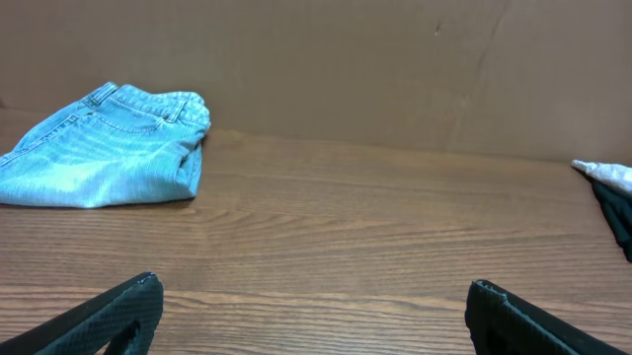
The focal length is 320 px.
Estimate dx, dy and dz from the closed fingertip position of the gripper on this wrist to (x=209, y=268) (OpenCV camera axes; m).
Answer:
(-0.103, 0.054, 0.215)

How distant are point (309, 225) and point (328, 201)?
0.198ft

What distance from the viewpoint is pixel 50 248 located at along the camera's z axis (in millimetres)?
303

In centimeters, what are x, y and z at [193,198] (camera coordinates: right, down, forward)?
(-15.7, 2.6, 40.4)

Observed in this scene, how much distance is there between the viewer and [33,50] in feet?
1.64

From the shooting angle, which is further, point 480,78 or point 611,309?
point 480,78

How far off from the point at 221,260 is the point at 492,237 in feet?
1.13

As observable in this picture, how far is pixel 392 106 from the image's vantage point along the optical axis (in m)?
0.60

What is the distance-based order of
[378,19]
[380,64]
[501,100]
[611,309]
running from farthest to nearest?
[501,100]
[380,64]
[378,19]
[611,309]

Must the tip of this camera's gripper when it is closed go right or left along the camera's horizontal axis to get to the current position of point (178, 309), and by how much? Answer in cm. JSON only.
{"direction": "left", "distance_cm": 11.6}

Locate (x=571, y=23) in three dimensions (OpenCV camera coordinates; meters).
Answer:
(0.431, -0.264, 0.539)

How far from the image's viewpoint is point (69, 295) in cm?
26.5

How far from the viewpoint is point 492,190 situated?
21.27 inches

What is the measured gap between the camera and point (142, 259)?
0.31m

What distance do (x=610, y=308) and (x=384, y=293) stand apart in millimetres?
251

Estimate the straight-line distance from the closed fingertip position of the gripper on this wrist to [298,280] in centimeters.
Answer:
22.9

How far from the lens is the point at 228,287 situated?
29.5 cm

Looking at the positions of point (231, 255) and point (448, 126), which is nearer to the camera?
point (231, 255)

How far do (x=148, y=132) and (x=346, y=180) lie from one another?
0.999ft

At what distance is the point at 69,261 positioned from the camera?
0.964 ft

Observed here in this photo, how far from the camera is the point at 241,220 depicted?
381 millimetres

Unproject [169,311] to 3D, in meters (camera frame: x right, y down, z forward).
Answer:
(-0.124, 0.111, 0.266)

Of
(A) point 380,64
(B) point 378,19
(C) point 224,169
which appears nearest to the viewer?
(C) point 224,169

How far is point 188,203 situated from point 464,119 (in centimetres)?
52.5

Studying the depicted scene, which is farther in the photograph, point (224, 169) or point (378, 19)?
point (378, 19)

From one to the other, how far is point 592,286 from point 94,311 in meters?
0.48

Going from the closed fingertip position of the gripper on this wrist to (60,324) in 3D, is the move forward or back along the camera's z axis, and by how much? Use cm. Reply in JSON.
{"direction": "back", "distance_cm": 3.3}
